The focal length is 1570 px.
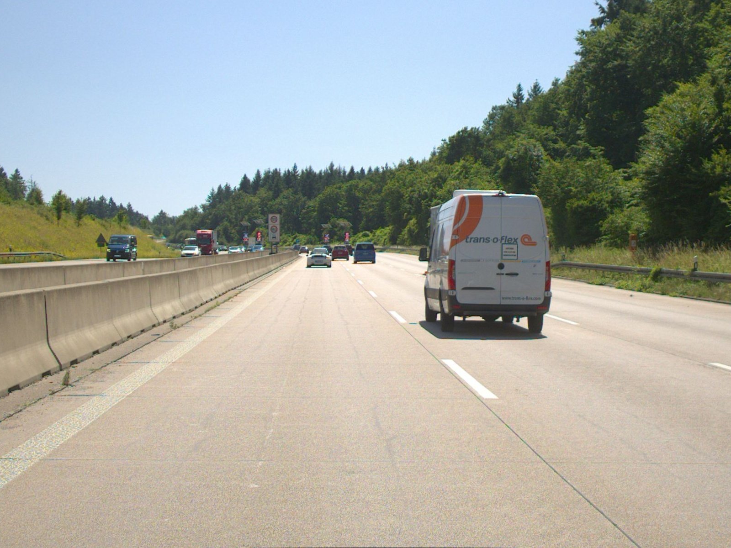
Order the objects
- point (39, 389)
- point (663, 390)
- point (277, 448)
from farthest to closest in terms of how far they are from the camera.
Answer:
point (663, 390) > point (39, 389) > point (277, 448)

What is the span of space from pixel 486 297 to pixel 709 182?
50.5m

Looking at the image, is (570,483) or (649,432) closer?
(570,483)

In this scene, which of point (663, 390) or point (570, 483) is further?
point (663, 390)

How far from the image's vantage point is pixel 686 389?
723 inches

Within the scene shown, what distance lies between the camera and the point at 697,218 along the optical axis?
242 feet

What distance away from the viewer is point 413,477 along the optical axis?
11.1m

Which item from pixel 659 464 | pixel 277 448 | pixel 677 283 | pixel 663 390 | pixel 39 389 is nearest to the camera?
pixel 659 464

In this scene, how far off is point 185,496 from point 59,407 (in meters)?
5.98

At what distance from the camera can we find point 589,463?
1197 centimetres

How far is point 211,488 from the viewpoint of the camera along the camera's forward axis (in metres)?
10.6

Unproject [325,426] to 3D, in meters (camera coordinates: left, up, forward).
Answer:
(0.36, -1.38, 14.29)

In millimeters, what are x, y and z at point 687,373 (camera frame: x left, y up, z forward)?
(-4348, -1333, 21128)

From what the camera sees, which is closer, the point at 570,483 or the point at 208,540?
the point at 208,540

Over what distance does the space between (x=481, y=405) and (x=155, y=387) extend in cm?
405

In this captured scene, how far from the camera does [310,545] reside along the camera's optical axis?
27.9 feet

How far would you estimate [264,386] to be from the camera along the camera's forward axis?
60.3 feet

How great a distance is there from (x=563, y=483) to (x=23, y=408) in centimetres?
670

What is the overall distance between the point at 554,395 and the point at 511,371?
3463mm

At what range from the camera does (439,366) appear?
21.7 meters

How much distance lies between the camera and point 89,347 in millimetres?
21223

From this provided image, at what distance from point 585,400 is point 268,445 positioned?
17.3 feet

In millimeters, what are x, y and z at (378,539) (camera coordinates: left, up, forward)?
(-75, -1457, 8653)
